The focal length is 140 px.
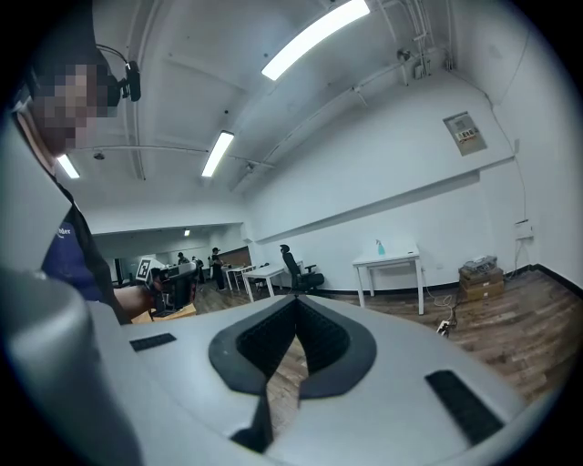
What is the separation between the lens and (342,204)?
2.12 metres

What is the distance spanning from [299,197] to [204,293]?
479.6cm

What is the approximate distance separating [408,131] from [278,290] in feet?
13.72

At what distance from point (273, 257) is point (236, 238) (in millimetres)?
2152

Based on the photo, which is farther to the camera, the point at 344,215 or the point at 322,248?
the point at 322,248

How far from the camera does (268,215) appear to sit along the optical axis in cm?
344.3

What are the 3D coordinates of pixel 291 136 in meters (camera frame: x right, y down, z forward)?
(-0.090, -1.743, 2.341)

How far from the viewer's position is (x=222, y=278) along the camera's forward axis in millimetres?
4267

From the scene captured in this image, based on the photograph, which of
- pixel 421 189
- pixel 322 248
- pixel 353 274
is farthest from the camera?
pixel 322 248

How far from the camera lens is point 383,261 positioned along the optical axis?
140.8 centimetres

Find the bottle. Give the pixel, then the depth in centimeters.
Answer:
[380,248], 163.9 centimeters

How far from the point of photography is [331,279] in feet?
8.31

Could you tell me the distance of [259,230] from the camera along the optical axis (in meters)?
3.77

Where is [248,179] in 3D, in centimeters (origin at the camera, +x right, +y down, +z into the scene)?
(-130.4, -130.1, 346.7)

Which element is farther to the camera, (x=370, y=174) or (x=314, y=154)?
(x=314, y=154)

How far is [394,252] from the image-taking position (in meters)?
1.51

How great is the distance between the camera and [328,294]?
2.50 meters

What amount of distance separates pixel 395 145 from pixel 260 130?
2.29 meters
